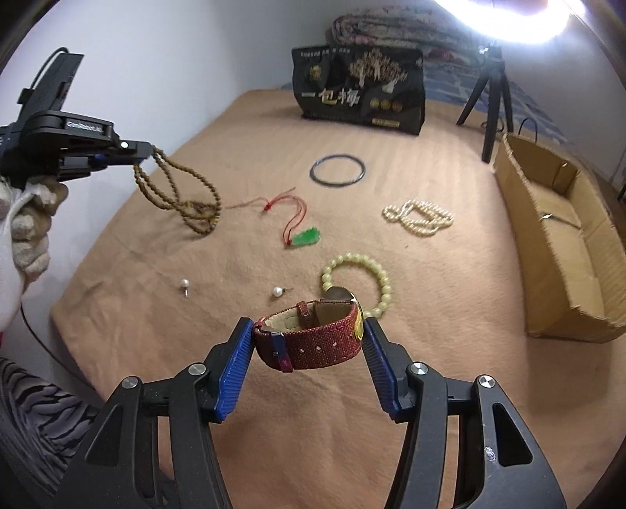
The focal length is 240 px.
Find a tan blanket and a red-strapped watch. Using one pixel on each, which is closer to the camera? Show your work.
Tan blanket: pixel (287, 417), depth: about 15.1 cm
Red-strapped watch: pixel (313, 339), depth: about 9.3 cm
Comparison: 9.3 < 15.1
Answer: red-strapped watch
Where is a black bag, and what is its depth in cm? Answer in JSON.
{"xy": [360, 90], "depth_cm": 32.1}
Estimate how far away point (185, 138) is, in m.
0.469
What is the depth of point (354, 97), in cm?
33.4
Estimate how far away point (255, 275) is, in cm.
22.8
